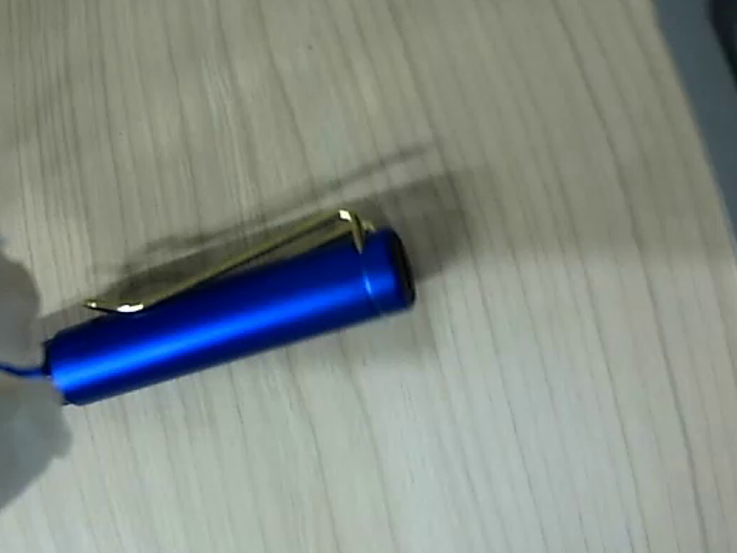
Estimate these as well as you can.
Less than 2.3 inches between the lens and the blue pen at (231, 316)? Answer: No
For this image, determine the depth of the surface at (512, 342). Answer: 4.7 inches
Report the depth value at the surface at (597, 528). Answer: 4.5 inches
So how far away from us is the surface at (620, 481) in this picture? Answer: 4.5 inches
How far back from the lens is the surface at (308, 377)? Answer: 5.0 inches
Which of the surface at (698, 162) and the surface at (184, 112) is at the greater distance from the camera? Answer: The surface at (184, 112)
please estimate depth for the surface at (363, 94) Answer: 5.1 inches
